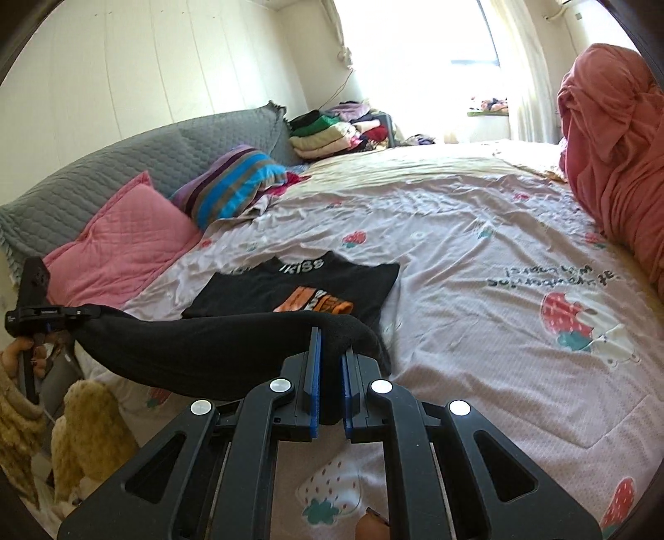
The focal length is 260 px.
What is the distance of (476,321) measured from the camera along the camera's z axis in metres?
0.285

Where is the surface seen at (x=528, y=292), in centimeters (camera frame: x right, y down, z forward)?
(28.8, 2.8, 28.7)

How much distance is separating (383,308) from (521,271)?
9.47 inches

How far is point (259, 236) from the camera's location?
0.753m

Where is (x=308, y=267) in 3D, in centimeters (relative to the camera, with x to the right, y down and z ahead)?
(-4.1, -1.1, 50.3)

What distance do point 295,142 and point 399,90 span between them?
1.429 m

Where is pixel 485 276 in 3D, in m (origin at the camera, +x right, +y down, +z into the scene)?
(0.247, 0.005, 0.350)

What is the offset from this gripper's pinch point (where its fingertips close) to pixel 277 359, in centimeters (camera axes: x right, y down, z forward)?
(-3.4, 1.8, 2.5)

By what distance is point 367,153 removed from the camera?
65.47 inches

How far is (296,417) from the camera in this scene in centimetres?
6.5

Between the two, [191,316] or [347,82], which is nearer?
[191,316]

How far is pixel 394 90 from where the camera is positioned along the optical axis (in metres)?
2.228

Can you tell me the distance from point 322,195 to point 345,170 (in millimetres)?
559

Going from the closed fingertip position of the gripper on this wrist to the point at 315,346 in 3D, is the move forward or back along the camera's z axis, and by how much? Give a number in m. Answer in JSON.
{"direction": "back", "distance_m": 0.030}

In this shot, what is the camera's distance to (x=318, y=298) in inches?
15.39

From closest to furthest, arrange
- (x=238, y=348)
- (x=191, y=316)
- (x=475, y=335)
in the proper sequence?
(x=238, y=348), (x=475, y=335), (x=191, y=316)

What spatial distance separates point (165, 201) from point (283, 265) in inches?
29.51

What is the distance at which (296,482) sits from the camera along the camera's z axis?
17.0cm

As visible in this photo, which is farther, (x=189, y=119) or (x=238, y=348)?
(x=189, y=119)

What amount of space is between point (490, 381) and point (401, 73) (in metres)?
3.029

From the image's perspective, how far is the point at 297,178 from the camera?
135.2cm

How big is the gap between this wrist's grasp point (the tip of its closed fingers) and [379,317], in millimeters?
225

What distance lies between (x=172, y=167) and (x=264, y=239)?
0.799 meters

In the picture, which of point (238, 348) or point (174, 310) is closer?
point (238, 348)

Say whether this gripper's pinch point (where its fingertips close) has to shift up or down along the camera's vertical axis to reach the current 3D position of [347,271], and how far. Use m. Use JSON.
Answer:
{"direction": "up", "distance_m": 0.040}

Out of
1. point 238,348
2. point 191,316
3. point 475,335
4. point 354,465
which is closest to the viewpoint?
point 238,348

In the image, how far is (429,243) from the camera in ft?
1.588
